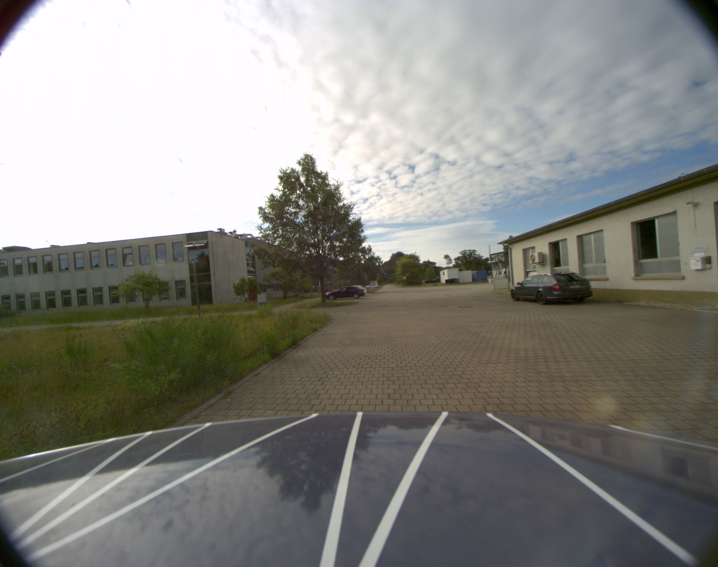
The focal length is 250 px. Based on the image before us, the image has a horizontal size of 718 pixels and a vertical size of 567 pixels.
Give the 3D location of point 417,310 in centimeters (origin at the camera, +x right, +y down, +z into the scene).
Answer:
(334, 142, 1476)

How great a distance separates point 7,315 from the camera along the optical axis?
2497cm

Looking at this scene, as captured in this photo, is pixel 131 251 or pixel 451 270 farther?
pixel 451 270

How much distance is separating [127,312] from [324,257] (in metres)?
18.2

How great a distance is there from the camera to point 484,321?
918 cm

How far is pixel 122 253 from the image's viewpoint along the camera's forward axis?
87.2 ft

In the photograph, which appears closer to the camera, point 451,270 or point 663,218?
point 663,218

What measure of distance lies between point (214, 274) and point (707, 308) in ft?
102

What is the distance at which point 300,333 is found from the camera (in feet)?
27.8

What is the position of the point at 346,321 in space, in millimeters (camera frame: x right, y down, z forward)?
(-637, 1623, 11682)

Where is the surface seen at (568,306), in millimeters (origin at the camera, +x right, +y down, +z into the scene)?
(9287, 904, 11241)

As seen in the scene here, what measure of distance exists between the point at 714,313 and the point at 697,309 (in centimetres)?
87

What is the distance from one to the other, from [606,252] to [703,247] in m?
3.57

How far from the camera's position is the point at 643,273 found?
10.0 meters

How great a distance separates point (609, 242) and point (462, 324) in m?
8.52

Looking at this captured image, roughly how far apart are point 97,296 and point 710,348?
41.7m

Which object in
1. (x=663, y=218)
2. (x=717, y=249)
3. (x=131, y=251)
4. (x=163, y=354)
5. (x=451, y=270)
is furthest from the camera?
(x=451, y=270)

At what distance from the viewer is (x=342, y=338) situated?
309 inches

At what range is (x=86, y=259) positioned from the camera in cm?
2709

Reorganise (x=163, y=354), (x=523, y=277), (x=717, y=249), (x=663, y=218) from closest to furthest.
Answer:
(x=163, y=354) → (x=717, y=249) → (x=663, y=218) → (x=523, y=277)

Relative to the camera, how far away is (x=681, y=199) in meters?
8.44

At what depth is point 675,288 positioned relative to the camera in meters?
8.79

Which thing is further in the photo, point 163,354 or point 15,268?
point 15,268
